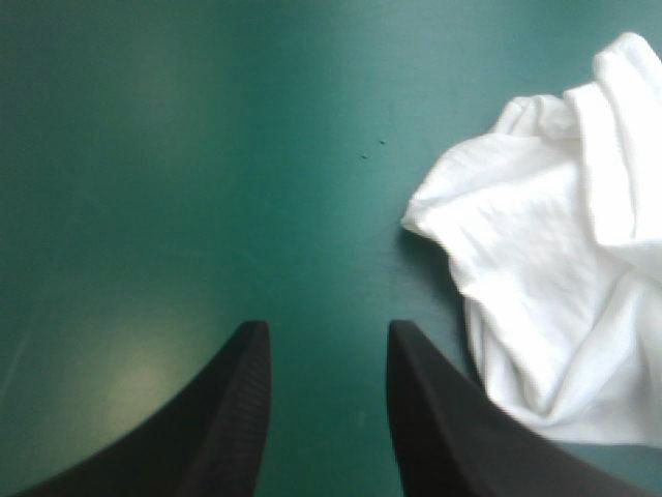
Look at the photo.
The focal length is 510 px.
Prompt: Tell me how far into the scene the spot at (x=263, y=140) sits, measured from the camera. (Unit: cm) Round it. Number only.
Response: 30

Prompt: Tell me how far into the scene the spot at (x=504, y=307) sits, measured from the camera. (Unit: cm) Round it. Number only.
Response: 23

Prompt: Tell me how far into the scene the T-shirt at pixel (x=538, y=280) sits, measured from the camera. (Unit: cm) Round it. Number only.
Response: 24

